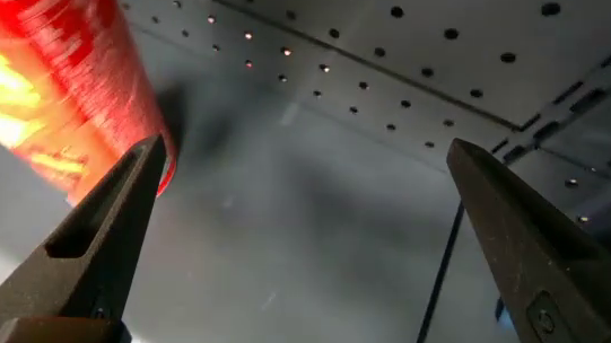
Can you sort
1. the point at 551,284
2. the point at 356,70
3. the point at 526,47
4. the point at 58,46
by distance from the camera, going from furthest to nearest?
1. the point at 356,70
2. the point at 526,47
3. the point at 58,46
4. the point at 551,284

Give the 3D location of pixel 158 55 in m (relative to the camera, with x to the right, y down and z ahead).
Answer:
(-0.115, -0.090, 0.279)

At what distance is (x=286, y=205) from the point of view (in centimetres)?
24.0

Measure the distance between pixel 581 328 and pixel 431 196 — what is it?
0.626 ft

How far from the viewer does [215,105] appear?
0.26m

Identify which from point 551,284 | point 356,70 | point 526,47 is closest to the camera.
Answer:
point 551,284

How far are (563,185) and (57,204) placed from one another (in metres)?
0.31

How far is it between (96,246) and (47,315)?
1.7cm

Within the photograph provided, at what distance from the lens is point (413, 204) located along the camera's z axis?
256mm

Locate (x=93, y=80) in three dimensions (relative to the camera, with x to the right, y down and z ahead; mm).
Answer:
(-76, -32, 126)

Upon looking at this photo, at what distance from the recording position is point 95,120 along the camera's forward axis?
14.0 centimetres

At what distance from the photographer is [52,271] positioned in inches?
2.73

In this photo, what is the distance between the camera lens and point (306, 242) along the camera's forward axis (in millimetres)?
234

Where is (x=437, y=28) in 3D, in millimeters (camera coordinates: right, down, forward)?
(61, -66, 172)

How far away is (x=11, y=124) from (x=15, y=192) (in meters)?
0.14

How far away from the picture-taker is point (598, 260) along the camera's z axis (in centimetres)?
8.0

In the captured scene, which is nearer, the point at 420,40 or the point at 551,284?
the point at 551,284

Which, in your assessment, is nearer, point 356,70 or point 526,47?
point 526,47

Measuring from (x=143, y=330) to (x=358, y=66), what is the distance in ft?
0.63

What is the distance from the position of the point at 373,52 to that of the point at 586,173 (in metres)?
0.13

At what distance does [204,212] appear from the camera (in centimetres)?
23.4

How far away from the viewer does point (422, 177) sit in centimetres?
26.2

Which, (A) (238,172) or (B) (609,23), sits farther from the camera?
(A) (238,172)
